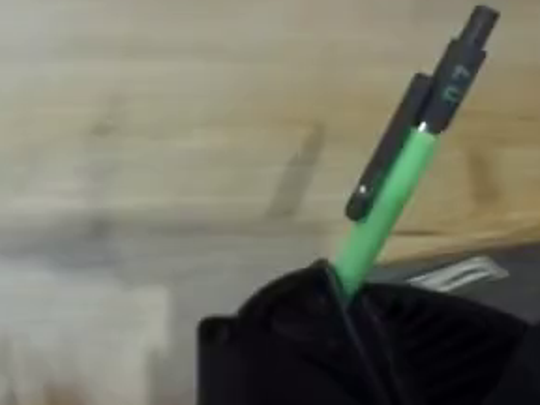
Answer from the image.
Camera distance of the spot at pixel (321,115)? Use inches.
14.9
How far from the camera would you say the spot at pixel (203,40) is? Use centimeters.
36.9
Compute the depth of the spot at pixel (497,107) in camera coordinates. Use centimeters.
40.2
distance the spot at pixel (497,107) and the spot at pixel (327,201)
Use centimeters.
11.2
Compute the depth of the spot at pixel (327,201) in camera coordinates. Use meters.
0.372
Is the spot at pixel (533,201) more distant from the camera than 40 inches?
no
